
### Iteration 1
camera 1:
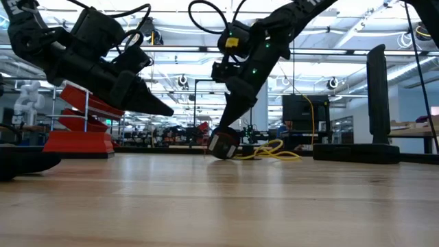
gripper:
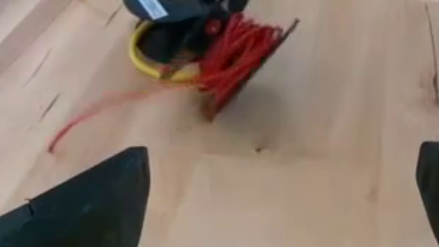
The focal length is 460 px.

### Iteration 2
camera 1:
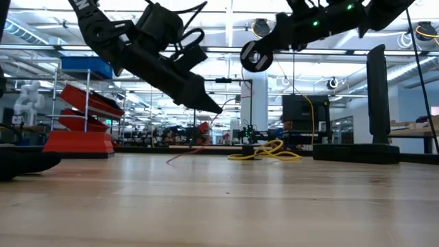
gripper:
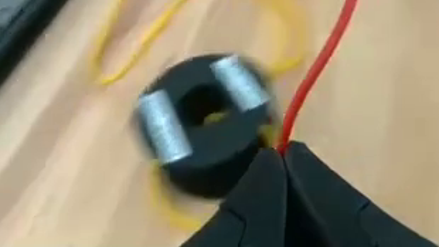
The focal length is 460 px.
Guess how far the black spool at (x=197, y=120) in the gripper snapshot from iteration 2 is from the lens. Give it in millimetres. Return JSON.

{"value_mm": 228}

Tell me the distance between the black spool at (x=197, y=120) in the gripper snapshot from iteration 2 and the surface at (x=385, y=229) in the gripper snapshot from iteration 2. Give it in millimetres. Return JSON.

{"value_mm": 167}

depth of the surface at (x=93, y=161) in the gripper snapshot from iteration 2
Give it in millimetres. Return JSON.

{"value_mm": 267}

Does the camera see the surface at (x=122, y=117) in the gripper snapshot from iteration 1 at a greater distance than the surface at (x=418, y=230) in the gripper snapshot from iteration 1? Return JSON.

{"value": true}

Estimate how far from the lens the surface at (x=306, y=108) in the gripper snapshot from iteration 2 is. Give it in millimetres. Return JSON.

{"value_mm": 245}

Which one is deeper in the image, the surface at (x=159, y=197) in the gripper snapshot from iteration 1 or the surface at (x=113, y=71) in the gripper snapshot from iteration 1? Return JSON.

{"value": "surface at (x=113, y=71) in the gripper snapshot from iteration 1"}

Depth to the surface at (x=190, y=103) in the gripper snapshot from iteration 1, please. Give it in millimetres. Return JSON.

{"value_mm": 257}

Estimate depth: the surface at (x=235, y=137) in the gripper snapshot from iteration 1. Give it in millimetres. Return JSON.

{"value_mm": 236}

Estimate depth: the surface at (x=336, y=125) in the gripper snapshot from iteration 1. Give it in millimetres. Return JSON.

{"value_mm": 231}

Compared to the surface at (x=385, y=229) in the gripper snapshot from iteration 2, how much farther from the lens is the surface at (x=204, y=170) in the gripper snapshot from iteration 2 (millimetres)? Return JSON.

{"value_mm": 140}

